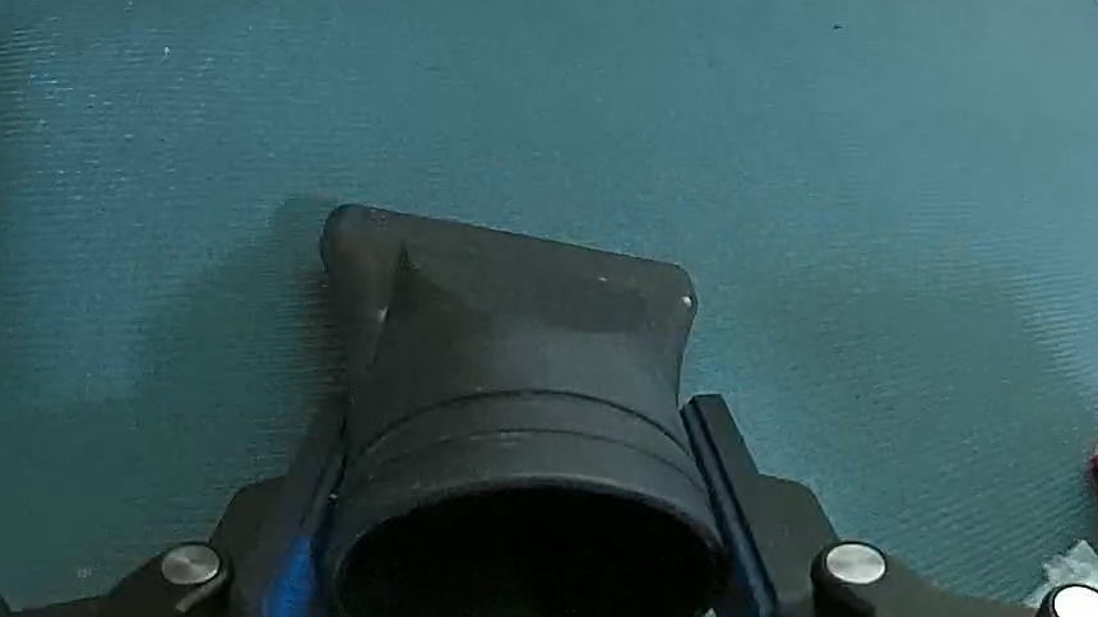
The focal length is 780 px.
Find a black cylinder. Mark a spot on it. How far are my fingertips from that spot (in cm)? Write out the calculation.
Where the fingertips would meet: at (521, 410), depth ≈ 13.1 cm
Black cylinder: at (522, 518), depth ≈ 11.7 cm
Ahead = object depth - fingertip depth = 11.7 - 13.1 = -1.4 cm
Right of the fingertips ≈ 0.0 cm
Down from the fingertips ≈ 1.4 cm
Distance = sqrt(ahead^2 + right^2 + down^2) = sqrt((-1.4)^2 + 0.0^2 + 1.4^2) = 2.0 cm
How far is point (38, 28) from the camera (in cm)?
16.7
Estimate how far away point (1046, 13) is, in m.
0.32
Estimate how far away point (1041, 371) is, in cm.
17.5
